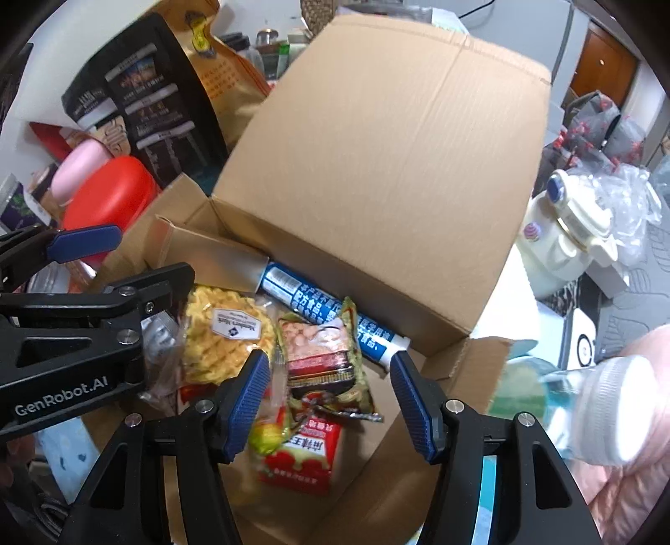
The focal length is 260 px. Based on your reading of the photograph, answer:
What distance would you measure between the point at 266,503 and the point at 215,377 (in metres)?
0.134

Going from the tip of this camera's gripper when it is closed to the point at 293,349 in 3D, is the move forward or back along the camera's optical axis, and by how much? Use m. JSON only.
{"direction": "forward", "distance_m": 0.048}

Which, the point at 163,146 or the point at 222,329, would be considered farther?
the point at 163,146

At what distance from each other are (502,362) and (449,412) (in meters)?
0.060

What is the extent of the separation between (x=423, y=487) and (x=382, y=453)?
0.274 feet

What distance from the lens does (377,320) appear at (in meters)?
0.210

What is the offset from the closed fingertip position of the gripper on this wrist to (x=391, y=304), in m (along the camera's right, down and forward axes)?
(0.043, -0.023, 0.046)

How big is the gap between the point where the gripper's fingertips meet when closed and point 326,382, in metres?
0.043

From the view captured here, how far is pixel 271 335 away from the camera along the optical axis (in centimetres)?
20.2

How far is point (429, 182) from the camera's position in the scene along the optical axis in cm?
14.6

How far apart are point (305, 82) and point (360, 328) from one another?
0.217 meters

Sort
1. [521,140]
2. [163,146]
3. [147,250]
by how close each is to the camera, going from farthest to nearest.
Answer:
[163,146] → [147,250] → [521,140]

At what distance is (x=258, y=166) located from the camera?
0.605 feet

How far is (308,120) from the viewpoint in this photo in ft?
0.558

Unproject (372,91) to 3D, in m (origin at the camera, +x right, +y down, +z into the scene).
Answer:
(0.033, -0.149, 0.154)

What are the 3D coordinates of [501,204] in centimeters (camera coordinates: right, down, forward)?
(11.0, -5.2, 13.1)

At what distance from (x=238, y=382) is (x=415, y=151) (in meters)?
0.166

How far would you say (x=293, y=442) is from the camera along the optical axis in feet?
0.604

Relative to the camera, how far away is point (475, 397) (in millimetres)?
106

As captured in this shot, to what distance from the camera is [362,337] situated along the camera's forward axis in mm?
202

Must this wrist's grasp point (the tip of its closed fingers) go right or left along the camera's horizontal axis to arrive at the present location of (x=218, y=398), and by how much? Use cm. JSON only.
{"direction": "left", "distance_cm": 4.0}

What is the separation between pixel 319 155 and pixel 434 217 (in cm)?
9.2

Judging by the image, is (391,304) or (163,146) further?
(163,146)

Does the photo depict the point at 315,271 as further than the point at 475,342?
Yes

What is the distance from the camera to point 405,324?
18.8cm

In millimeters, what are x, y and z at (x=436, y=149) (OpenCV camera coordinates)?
(72, -91, 143)

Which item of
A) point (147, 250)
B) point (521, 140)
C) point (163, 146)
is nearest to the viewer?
point (521, 140)
